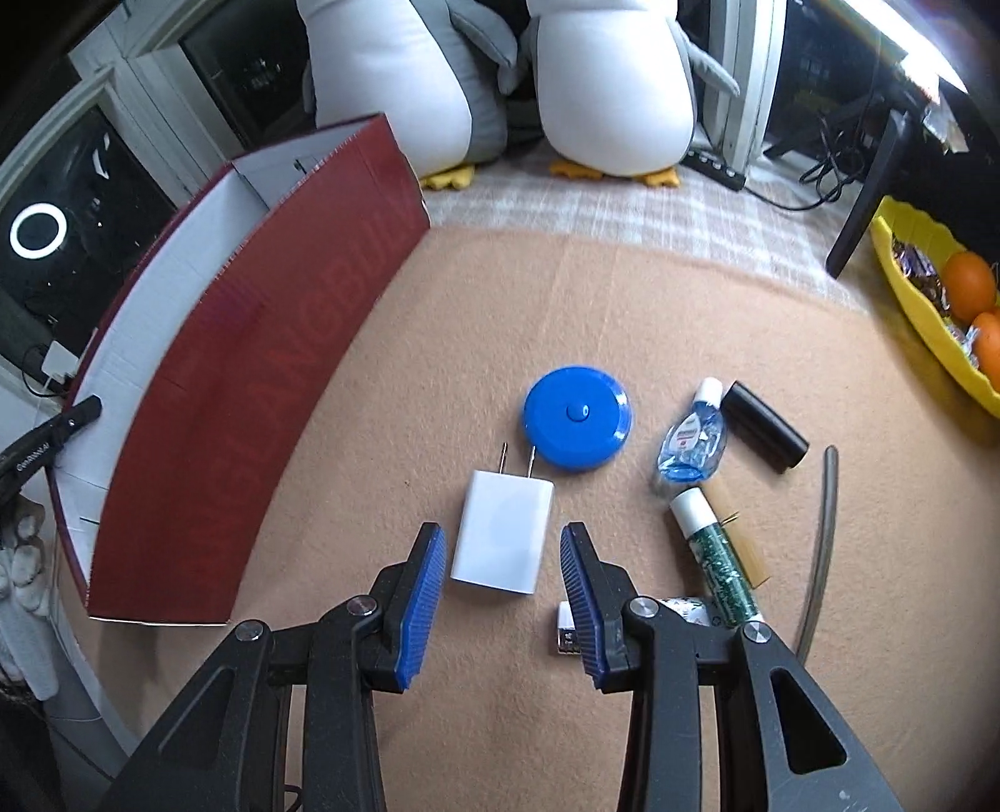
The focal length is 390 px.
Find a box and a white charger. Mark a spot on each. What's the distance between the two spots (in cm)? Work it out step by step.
Box: pixel (210, 362), depth ~ 13.5 cm
White charger: pixel (505, 517), depth ~ 15.2 cm
Gap in the image plane ~ 14.8 cm
Depth gap = 15.2 - 13.5 = 1.7 cm
Distance = sqrt(gap in the image plane**2 + depth gap**2) = sqrt(14.8**2 + 1.7**2) = 14.9 cm
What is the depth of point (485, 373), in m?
0.203
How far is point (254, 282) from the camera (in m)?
0.143
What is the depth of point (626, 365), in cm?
19.2
